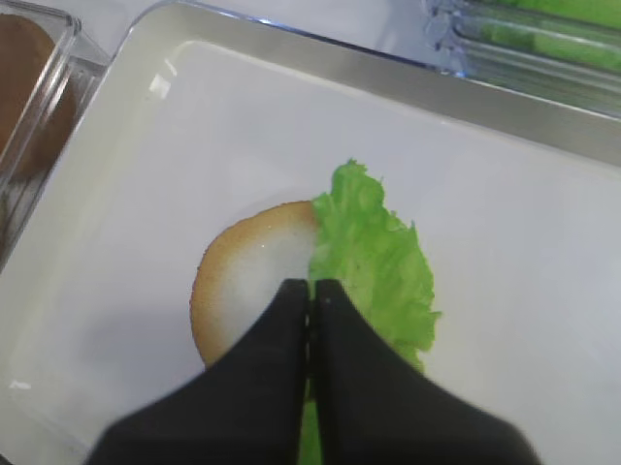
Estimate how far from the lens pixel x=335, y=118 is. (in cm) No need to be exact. 25 cm
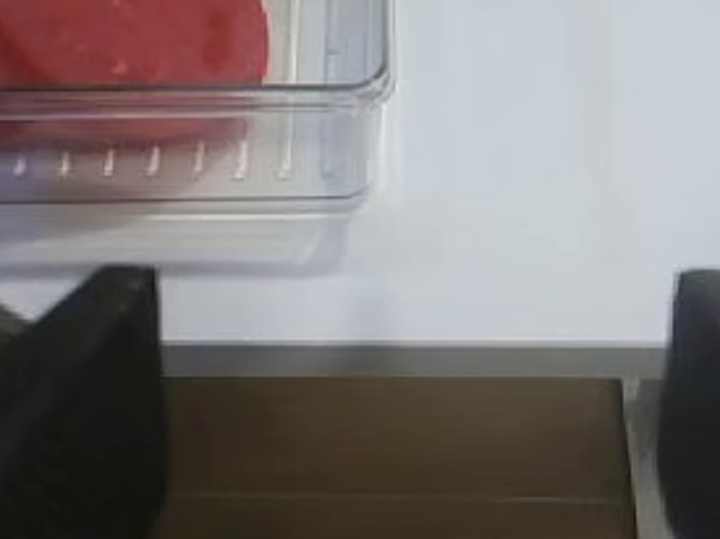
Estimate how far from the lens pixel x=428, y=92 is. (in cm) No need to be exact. 34 cm
